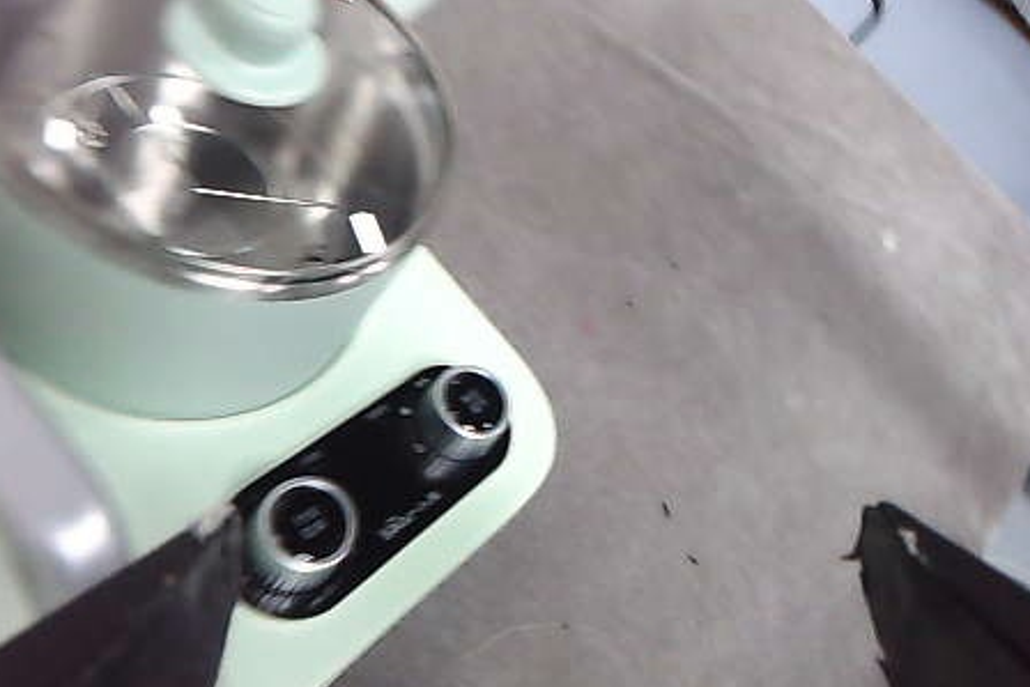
If the knob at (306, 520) were used as a stand-in for the size of the lid, would that underestimate or overestimate the size of the lid?
A: underestimate
B: overestimate
A: underestimate

Scanning sideways across the image, starting from which edge, left or right, would the lid turn up sooner?
A: left
B: right
A: left

Starting at the middle of the photo, does the path to the knob head towards or away from the right border?
A: away from
B: towards
A: away from

If the ratio of the length of the lid to the length of the knob were reported as greater than 1, would that be an error?
A: no
B: yes
A: no

Treating the image as a 2D array with row 0 at the bottom, is the knob in a lower-numbered row than the lid?
A: yes
B: no
A: yes

Would rotating the camera to the left push the lid further from the centre of view?
A: no
B: yes
A: no

